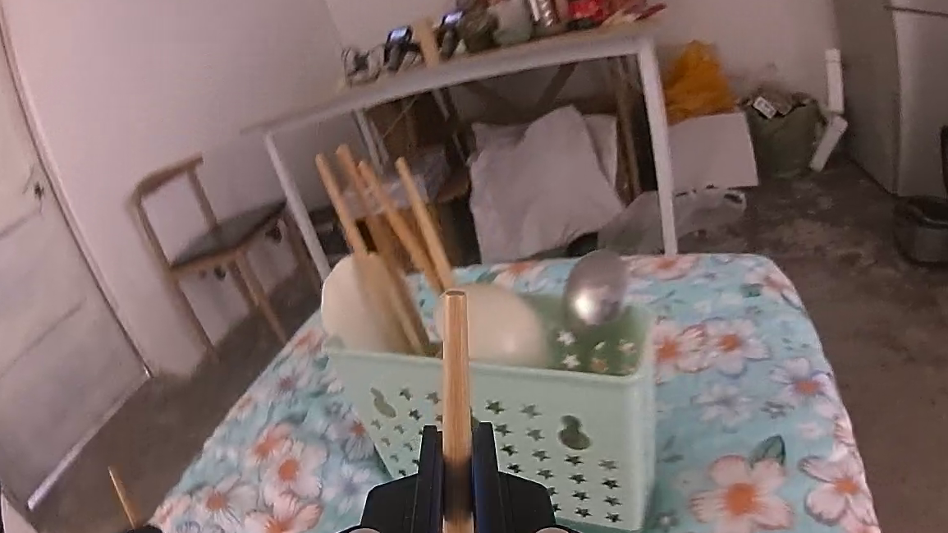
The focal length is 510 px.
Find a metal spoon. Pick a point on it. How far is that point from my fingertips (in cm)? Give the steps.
Where the fingertips would meet: at (470, 460), depth ≈ 12.9 cm
Metal spoon: at (599, 278), depth ≈ 24.6 cm
Forward = object depth - fingertip depth = 24.6 - 12.9 = 11.7 cm
Right of the fingertips ≈ 6.6 cm
Down from the fingertips ≈ -5.7 cm
Straight-line distance = √(forward² + right² + down²) = √(11.7² + 6.6² + (-5.7)²) = 14.6 cm
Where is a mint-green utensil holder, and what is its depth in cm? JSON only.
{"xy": [581, 434], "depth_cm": 22.8}
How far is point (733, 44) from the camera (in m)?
1.690
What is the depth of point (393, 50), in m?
1.508
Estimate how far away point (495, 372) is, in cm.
23.1
